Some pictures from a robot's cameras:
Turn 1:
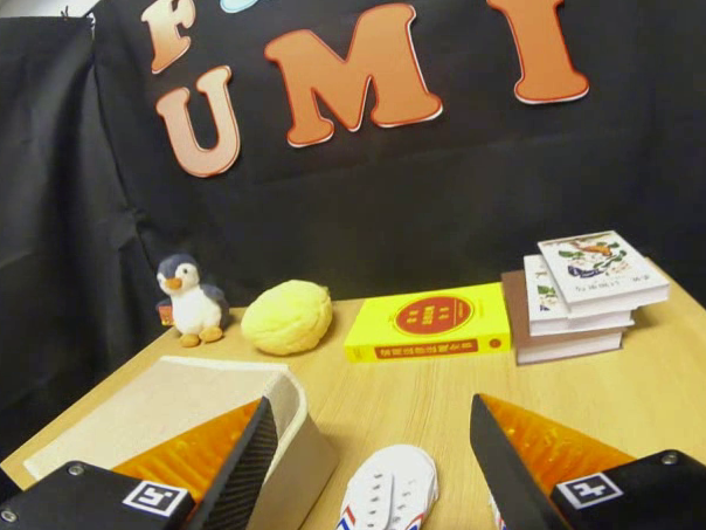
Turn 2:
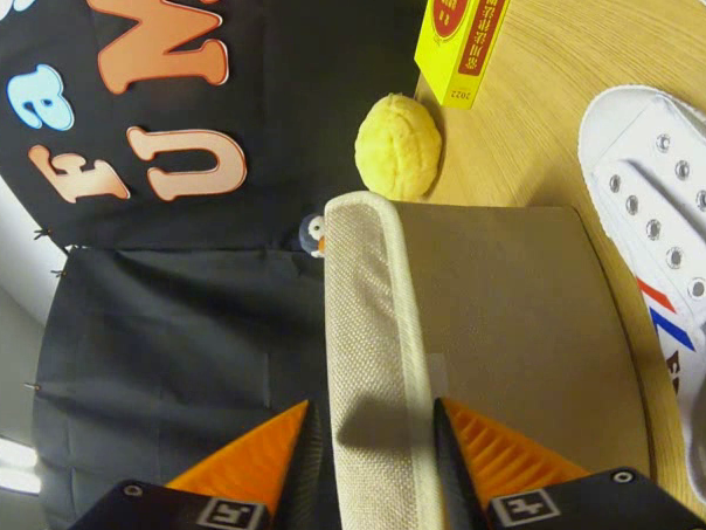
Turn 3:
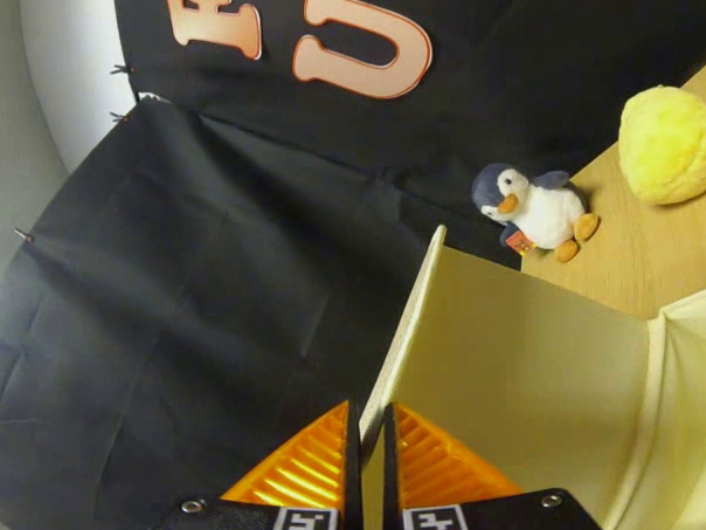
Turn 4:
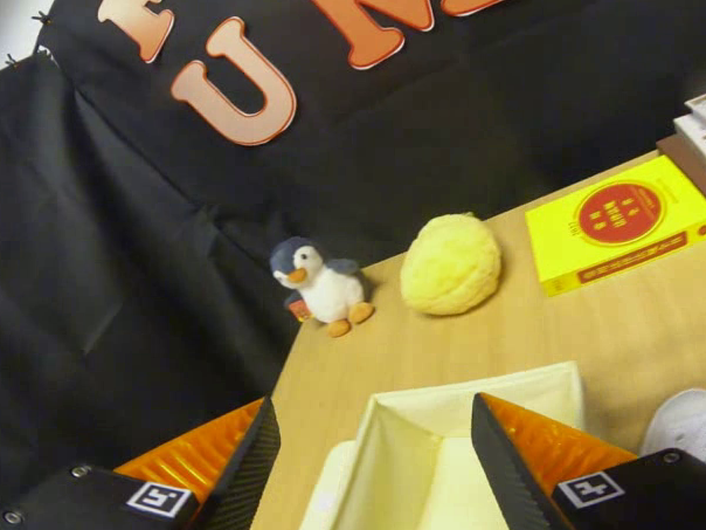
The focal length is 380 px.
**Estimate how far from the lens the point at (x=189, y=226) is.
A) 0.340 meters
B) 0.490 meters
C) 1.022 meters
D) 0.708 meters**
C

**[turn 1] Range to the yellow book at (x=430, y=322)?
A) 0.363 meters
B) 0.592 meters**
B

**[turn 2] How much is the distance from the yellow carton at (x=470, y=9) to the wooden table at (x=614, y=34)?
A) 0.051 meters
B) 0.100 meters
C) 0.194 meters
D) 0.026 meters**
C

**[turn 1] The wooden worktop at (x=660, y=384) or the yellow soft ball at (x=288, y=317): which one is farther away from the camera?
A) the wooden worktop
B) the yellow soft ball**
B

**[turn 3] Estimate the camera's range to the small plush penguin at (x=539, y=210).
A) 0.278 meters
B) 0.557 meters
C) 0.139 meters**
B

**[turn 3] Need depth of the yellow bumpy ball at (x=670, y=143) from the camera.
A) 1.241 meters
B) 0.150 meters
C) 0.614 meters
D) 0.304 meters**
D

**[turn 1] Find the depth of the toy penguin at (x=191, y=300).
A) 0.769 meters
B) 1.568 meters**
A

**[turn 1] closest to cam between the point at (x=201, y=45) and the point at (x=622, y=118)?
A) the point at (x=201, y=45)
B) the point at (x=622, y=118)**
B

